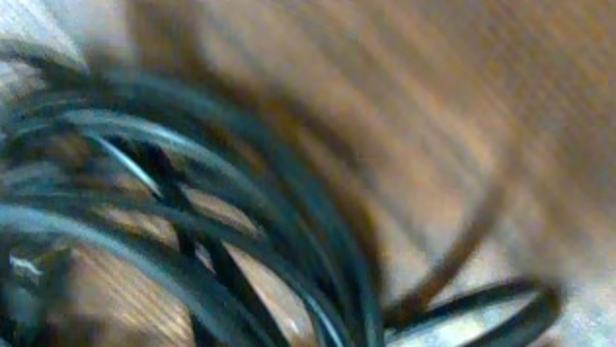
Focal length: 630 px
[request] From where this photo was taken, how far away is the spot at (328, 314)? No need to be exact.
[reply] 10 cm
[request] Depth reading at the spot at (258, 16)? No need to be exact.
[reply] 10 cm
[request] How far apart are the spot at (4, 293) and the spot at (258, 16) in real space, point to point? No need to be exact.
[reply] 7 cm
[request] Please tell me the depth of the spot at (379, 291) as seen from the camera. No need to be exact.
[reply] 11 cm
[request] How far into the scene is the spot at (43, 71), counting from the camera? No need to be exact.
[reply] 11 cm
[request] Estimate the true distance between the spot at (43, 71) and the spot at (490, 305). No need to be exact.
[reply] 9 cm
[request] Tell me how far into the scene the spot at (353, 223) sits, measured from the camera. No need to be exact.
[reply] 11 cm
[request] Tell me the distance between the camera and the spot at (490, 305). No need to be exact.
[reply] 11 cm
